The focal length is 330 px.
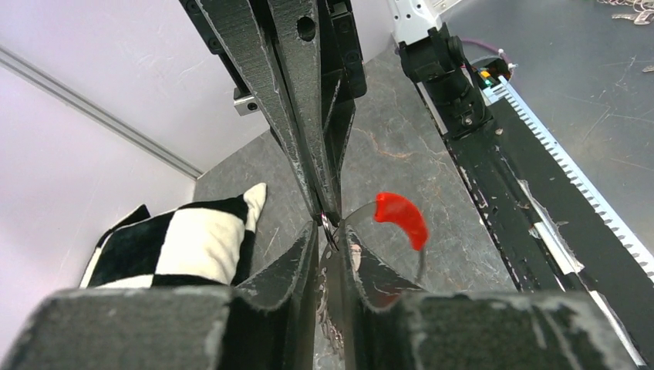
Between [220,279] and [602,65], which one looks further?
[220,279]

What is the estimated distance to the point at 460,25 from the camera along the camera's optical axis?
2.256 feet

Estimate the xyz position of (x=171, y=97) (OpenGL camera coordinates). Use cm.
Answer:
(-42.4, 23.4, -87.5)

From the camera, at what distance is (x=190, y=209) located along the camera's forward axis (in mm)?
661

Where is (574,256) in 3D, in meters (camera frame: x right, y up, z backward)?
(0.274, -0.080, -0.374)

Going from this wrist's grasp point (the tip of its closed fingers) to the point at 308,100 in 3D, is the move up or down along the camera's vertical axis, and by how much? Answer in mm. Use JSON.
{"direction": "up", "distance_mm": 53}

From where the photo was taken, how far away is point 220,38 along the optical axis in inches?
5.24

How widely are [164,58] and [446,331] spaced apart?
36.55 inches

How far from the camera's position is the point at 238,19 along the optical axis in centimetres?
13.0

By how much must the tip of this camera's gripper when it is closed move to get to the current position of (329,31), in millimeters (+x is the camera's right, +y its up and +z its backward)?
(1, 92, -7)

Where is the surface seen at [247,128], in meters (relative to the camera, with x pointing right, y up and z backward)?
(-0.249, 0.169, -0.976)

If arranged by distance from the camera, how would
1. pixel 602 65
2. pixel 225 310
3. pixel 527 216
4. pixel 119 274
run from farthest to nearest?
pixel 119 274 → pixel 602 65 → pixel 527 216 → pixel 225 310

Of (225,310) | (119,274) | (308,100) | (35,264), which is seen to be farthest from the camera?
(35,264)

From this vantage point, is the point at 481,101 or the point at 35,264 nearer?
the point at 481,101

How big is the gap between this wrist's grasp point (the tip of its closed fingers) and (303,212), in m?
0.535

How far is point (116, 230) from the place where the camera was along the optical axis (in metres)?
0.684

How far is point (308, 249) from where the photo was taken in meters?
0.109

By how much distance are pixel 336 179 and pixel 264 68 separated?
2.23 inches

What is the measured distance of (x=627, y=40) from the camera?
0.464 meters

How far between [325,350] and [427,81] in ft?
1.499

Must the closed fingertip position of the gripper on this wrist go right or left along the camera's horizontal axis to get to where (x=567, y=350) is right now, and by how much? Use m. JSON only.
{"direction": "right", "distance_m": 0.023}

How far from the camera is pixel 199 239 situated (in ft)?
2.037

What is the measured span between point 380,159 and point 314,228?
50.8 centimetres

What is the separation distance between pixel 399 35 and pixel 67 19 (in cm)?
71.8

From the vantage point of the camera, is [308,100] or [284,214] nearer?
[308,100]

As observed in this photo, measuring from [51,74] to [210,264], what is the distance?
0.640 metres

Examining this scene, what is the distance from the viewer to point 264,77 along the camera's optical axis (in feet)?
0.442
